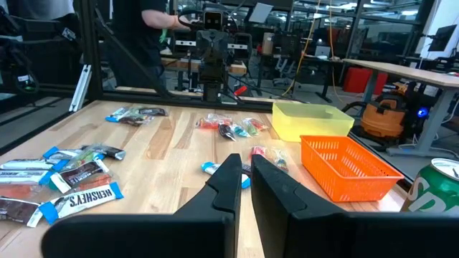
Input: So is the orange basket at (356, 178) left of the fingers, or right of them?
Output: right
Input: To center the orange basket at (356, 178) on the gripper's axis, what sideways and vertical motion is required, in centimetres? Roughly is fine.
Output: 18 right, 13 down
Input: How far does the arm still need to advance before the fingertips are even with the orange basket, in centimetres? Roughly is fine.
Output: 20
